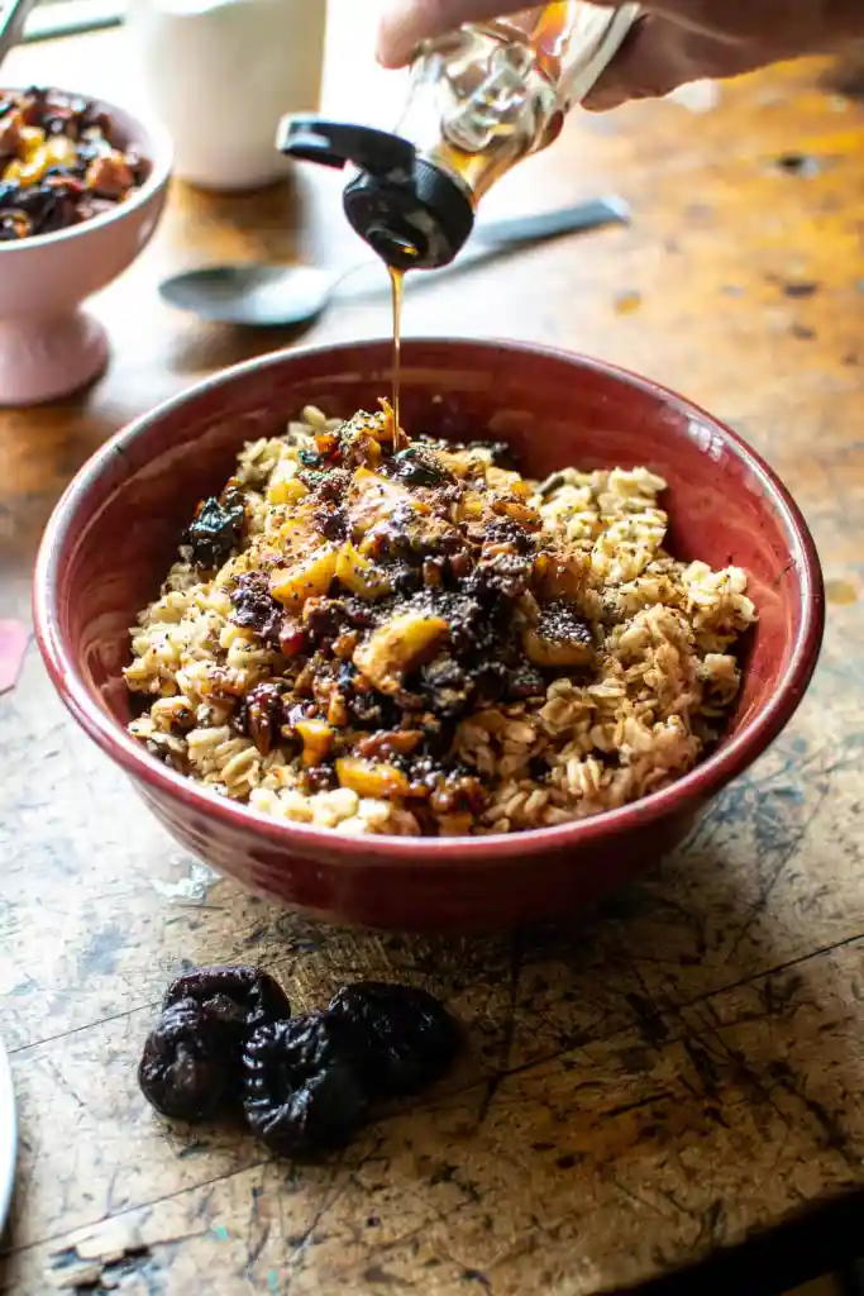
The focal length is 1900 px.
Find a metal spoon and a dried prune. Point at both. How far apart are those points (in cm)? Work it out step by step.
Metal spoon: at (319, 286), depth ≈ 63.7 cm
Dried prune: at (302, 1086), depth ≈ 39.8 cm
Difference in the image plane ≈ 21.3 cm
Depth difference = 63.7 - 39.8 = 23.9 cm
Distance = √(difference in the image plane² + depth difference²) = √(21.3² + 23.9²) = 32.0 cm
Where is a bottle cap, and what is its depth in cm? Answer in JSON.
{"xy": [386, 190], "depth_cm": 39.9}
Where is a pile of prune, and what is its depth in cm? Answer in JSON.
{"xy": [291, 1056], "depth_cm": 40.2}
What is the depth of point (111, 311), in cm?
63.9
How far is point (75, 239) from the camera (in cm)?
54.7
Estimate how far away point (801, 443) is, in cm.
58.7
